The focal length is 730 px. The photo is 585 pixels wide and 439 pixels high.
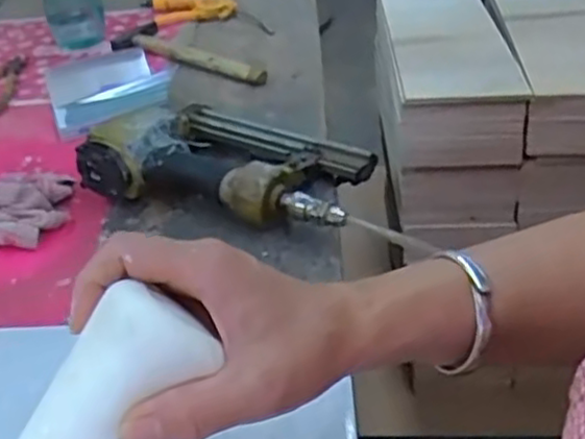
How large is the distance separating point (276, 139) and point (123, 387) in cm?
43.3

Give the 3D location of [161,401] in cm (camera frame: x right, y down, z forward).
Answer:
(-5.4, 7.4, 30.1)

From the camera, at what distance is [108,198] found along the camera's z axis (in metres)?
0.66

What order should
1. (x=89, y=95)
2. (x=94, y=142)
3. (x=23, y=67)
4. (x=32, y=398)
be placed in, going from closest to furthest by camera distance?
(x=32, y=398) < (x=94, y=142) < (x=89, y=95) < (x=23, y=67)

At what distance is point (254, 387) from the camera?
1.022 ft

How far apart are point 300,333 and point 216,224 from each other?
0.31 meters

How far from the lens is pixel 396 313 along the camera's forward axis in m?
0.35

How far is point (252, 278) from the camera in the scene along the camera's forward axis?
33.1cm

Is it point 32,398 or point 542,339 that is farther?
point 32,398

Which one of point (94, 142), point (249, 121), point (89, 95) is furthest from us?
point (89, 95)

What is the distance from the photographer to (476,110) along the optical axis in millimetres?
603

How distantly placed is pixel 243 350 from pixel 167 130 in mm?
409

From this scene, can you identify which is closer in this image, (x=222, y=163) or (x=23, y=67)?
(x=222, y=163)

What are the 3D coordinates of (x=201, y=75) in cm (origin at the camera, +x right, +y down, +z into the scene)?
(-11.0, -17.5, 87.2)

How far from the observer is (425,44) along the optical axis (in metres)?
0.68

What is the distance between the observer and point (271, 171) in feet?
2.00

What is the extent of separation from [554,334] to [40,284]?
1.327 ft

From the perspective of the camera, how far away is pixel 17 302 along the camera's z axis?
23.03 inches

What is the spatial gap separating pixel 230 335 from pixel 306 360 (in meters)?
0.04

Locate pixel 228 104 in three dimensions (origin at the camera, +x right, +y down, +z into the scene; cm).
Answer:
(-7.0, -12.7, 79.5)

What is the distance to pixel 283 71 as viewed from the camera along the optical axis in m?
0.88

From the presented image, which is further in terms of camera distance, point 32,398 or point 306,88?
point 306,88

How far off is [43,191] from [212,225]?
17.1 centimetres
